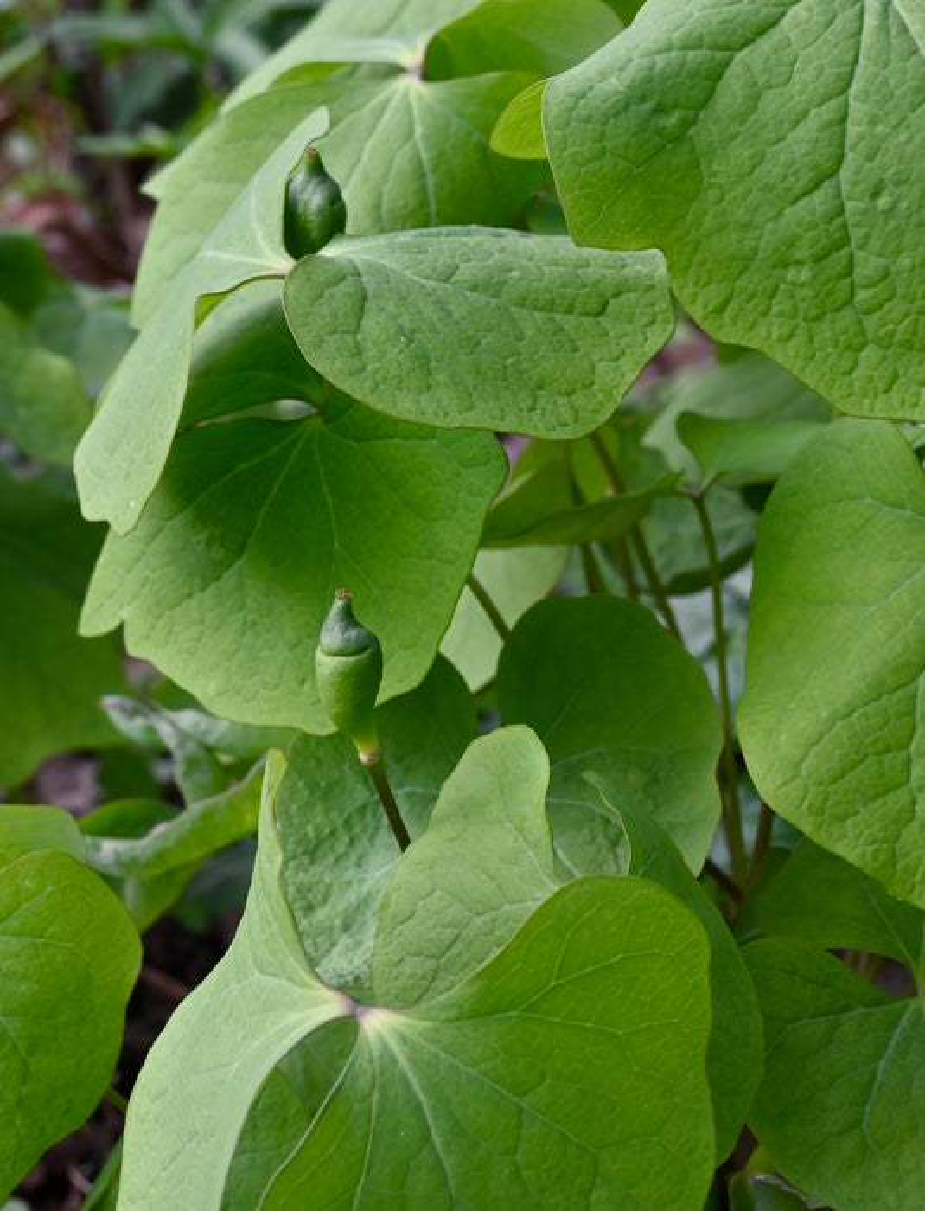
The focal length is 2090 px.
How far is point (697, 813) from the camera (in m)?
0.366
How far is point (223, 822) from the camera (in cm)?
38.9
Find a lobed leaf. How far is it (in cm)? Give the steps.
Location: (293, 556)
Edges: (92, 632), (500, 473)
Apparent size = √((500 - 92)² + (632 - 473)²) = 438 px
True size ≈ 7.8 cm
Distance = focal length × true size / apparent size = 2090 × 7.8 / 438 = 37.2 cm
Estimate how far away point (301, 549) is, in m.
0.373
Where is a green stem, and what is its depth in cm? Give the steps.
Location: (725, 698)
Edges: (701, 493), (742, 884)
Apparent size = √((742 - 701)² + (884 - 493)²) = 393 px
True size ≈ 7.9 cm
Distance = focal length × true size / apparent size = 2090 × 7.9 / 393 = 42.0 cm
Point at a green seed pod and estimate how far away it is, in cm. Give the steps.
Location: (350, 673)
Edges: (338, 590), (362, 755)
Apparent size = √((362 - 338)² + (755 - 590)²) = 167 px
True size ≈ 2.6 cm
Distance = focal length × true size / apparent size = 2090 × 2.6 / 167 = 32.5 cm
